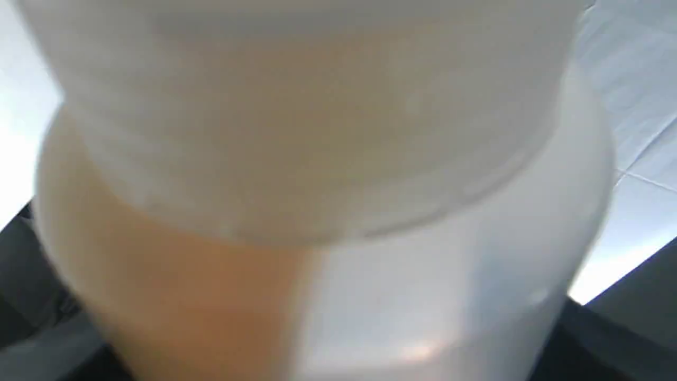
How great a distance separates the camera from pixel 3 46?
11.51 inches

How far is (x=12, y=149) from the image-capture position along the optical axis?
0.338m

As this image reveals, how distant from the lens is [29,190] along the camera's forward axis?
0.373m

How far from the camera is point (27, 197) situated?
0.374 m

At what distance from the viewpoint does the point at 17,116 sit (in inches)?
12.93

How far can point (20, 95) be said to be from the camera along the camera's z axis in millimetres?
322
